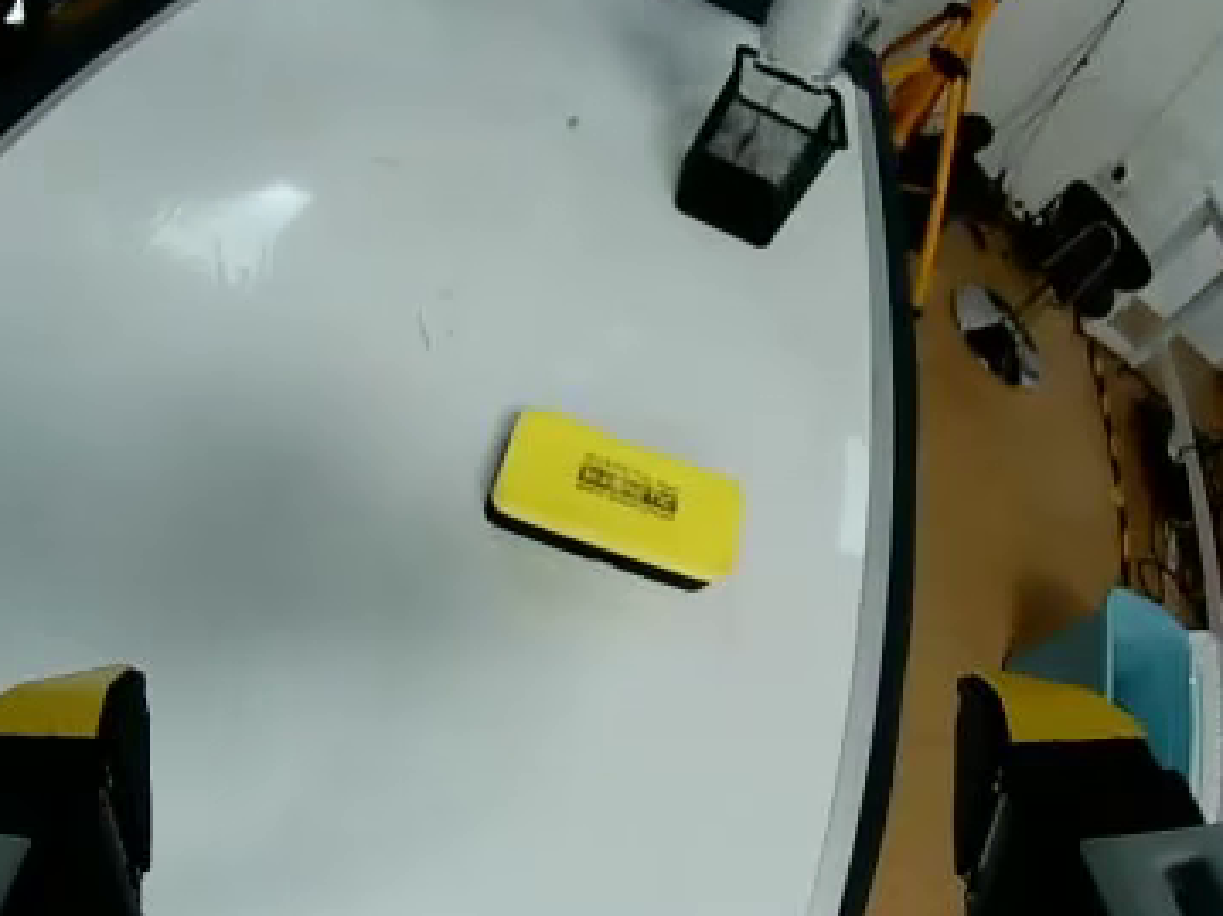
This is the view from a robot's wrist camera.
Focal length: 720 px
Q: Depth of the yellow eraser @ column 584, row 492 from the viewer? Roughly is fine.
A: approx. 0.30 m
